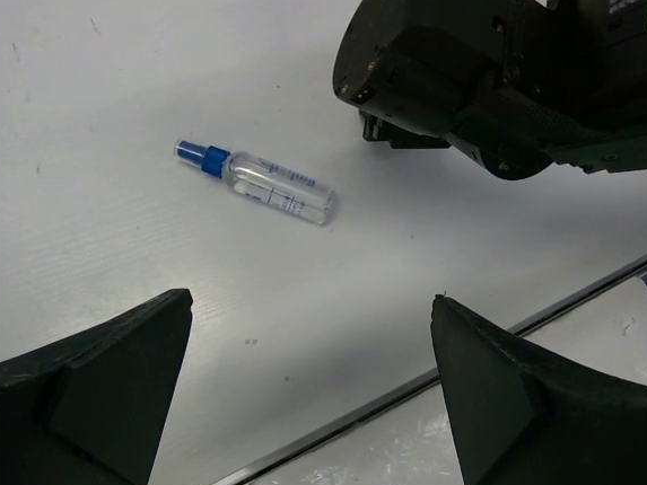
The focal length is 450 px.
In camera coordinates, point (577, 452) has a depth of 6.1 cm.
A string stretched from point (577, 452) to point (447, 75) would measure 16.1 cm.
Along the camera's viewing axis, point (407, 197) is 39.6 cm out.
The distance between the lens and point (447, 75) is 18.7 cm.
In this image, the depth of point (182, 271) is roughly 34.5 cm.
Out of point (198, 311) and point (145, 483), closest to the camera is point (145, 483).
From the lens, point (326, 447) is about 33.4 cm away.
